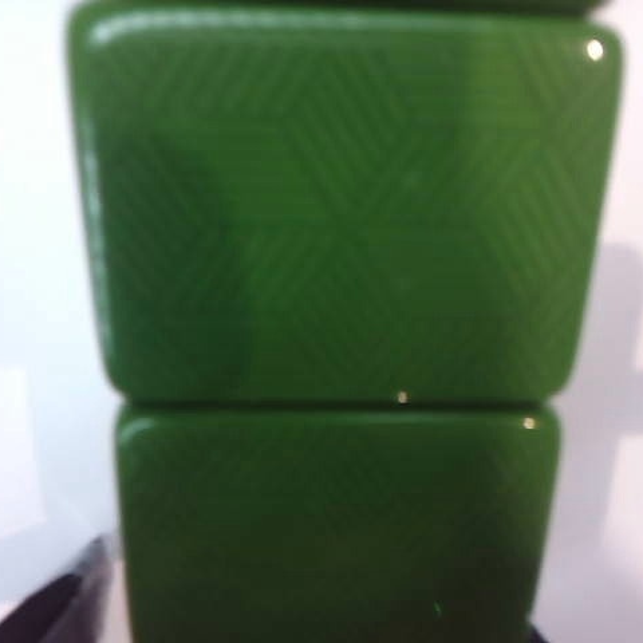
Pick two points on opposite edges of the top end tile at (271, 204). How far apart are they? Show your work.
Physical span ≈ 4.4 cm
Opposite edges: (82, 198), (599, 217)
Span in the image = √((599 - 82)² + (217 - 198)²) = 517 px
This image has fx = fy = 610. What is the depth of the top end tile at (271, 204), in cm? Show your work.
Depth = focal length · physical span / span in the image = 610 · 4.4 / 517 = 5.2 cm
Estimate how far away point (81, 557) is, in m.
0.115
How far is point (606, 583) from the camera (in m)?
0.124
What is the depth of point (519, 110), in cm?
4.9
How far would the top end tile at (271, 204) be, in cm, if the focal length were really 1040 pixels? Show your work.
Depth = focal length · physical span / span in the image = 1040 · 4.4 / 517 = 8.9 cm
